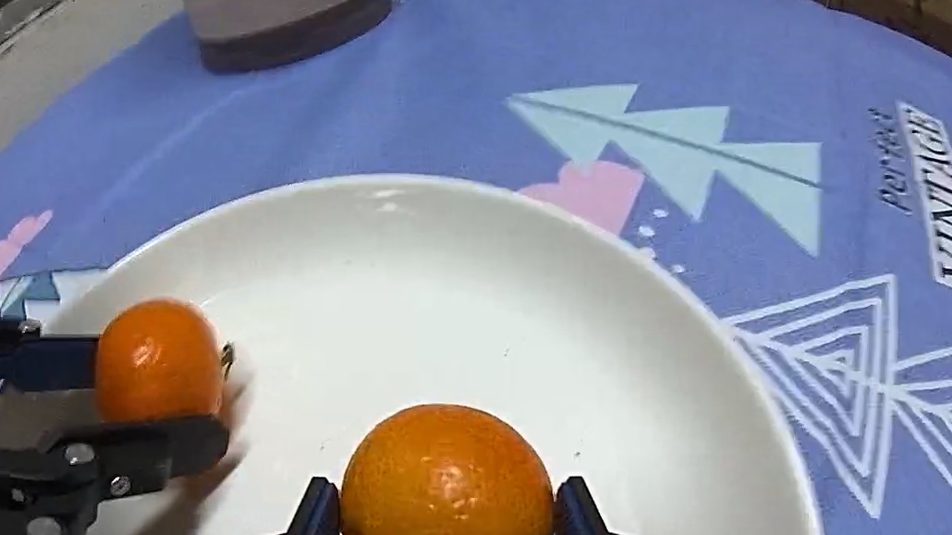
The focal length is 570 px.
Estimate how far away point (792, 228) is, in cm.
20.0
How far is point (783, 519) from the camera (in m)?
0.109
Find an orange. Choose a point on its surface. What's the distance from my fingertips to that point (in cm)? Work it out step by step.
Where the fingertips would meet: pixel (449, 509), depth ≈ 12.9 cm
Orange: pixel (445, 492), depth ≈ 10.1 cm
Forward = object depth − fingertip depth = 10.1 − 12.9 = -2.8 cm
Right of the fingertips ≈ -0.1 cm
Down from the fingertips ≈ -1.1 cm
Distance = √(forward² + right² + down²) = √((-2.8)² + (-0.1)² + (-1.1)²) = 3.0 cm
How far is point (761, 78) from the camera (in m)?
0.268
